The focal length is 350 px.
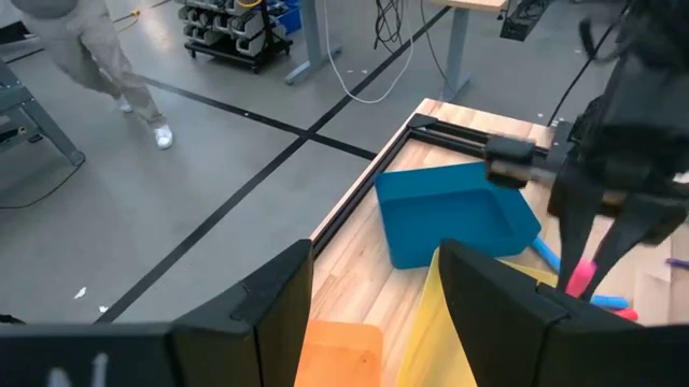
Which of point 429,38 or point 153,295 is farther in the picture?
point 429,38

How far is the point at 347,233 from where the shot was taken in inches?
26.48

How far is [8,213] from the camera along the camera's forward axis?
2044 mm

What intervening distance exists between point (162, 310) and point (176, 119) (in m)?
1.627

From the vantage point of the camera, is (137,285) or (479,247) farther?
(137,285)

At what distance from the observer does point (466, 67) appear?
9.487ft

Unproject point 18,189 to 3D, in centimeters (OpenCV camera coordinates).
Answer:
(-208.4, -4.5, 218.8)

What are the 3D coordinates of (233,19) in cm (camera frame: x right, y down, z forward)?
(-95.1, -147.2, 287.6)

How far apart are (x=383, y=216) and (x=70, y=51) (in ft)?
7.286

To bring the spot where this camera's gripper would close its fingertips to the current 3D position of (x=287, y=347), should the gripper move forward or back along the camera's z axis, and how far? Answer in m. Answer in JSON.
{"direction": "back", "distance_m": 0.031}

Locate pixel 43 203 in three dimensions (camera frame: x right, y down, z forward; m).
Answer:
(-1.837, 0.042, 2.084)

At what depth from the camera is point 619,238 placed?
223 millimetres

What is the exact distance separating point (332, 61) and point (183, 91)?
4.279 ft

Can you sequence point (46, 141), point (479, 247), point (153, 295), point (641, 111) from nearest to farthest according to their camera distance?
point (641, 111) → point (479, 247) → point (153, 295) → point (46, 141)

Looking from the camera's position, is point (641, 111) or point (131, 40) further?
point (131, 40)

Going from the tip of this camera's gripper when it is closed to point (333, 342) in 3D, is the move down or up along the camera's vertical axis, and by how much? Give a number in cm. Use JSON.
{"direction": "down", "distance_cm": 19.8}

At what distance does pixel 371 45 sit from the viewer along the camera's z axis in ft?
10.922

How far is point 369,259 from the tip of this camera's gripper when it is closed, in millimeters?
527

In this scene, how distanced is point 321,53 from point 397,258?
113.16 inches

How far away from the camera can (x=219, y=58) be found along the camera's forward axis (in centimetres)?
335.1

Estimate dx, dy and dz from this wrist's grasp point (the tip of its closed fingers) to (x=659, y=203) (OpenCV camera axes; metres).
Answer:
(0.185, -0.015, 0.106)

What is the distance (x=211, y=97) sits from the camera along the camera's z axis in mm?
2859

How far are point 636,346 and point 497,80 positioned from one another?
3.050 metres

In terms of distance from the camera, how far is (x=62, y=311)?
1562 millimetres

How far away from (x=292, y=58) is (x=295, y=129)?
1155mm

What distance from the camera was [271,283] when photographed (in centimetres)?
7.5

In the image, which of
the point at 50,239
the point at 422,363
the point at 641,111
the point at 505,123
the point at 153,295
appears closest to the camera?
the point at 641,111
